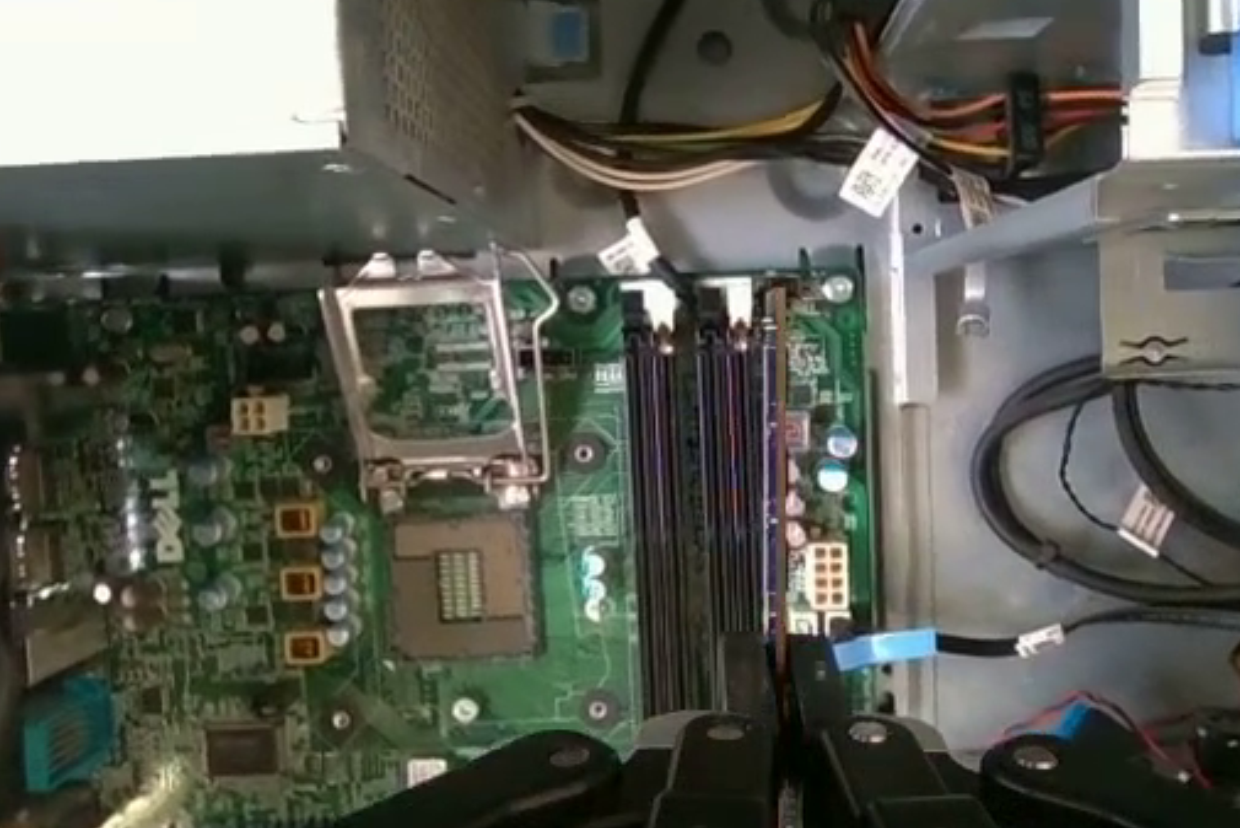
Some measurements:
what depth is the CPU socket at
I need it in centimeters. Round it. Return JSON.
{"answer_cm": 28}
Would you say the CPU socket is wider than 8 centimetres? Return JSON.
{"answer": false}
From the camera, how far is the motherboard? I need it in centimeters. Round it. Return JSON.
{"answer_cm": 27}
